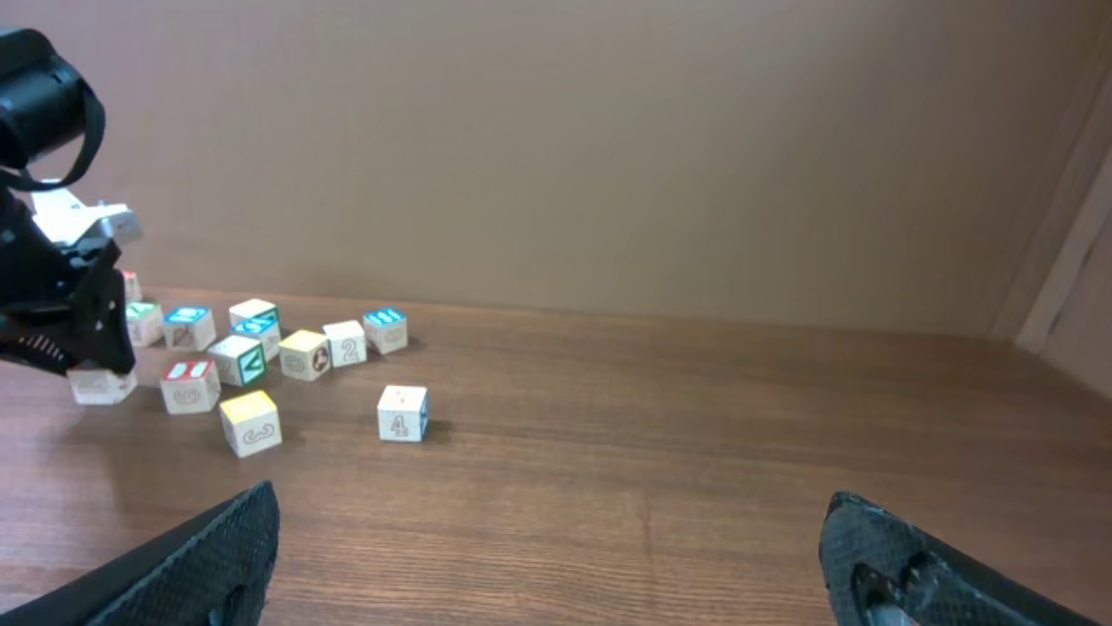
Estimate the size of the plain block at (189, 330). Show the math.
Real span ≈ 3.9 cm
Edge pixels: (189, 306), (189, 350)
Apparent span = 350 - 306 = 44 px
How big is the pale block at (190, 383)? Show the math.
Real span ≈ 3.8 cm
Edge pixels: (190, 362), (190, 412)
Apparent span = 412 - 362 = 50 px
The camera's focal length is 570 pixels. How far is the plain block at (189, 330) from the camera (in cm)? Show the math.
Distance = focal length · real span / apparent span = 570 · 3.9 / 44 = 50.5 cm
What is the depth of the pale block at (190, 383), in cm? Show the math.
Distance = focal length · real span / apparent span = 570 · 3.8 / 50 = 43.3 cm
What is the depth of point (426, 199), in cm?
59.3
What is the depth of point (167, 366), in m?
0.480
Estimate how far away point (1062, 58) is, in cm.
53.2
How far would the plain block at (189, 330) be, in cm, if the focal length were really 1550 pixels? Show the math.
Distance = focal length · real span / apparent span = 1550 · 3.9 / 44 = 137.4 cm
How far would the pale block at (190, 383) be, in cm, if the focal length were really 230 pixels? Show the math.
Distance = focal length · real span / apparent span = 230 · 3.8 / 50 = 17.5 cm
